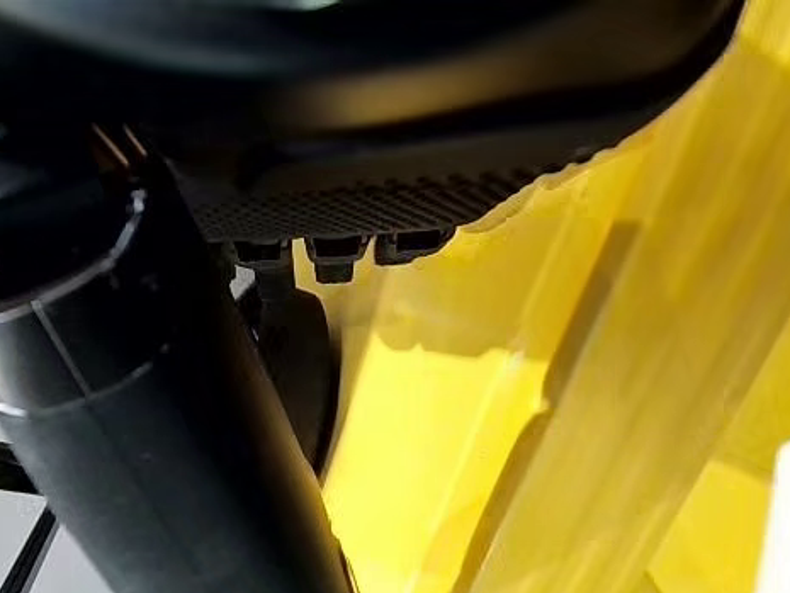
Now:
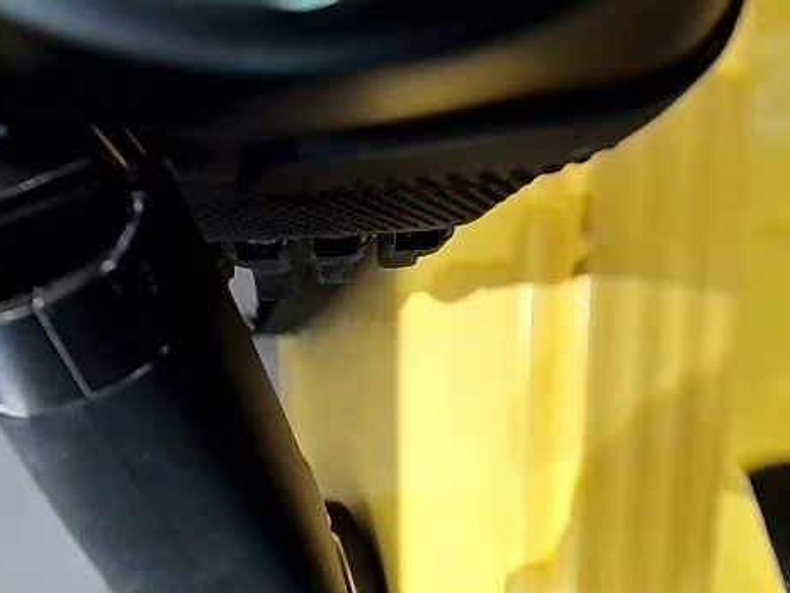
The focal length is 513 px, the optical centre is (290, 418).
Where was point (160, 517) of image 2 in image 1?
on the gripper
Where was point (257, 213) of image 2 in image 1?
on the gripper
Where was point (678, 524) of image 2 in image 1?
[784, 180]
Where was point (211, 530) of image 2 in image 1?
on the gripper
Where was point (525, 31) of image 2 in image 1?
on the gripper
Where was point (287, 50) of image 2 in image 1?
on the gripper
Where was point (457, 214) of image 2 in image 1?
on the gripper
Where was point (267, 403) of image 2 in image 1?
on the gripper
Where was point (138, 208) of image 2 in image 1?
on the gripper
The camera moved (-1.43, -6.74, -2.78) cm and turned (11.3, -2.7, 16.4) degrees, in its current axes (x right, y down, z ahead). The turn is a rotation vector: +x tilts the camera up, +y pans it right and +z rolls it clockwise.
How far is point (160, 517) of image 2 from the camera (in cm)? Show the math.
Match in image 1: it moves with the camera, so can't triangulate
Depth by eye ≈ 5.8 cm
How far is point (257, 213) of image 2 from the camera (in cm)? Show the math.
Match in image 1: it moves with the camera, so can't triangulate
Depth by eye ≈ 6.8 cm
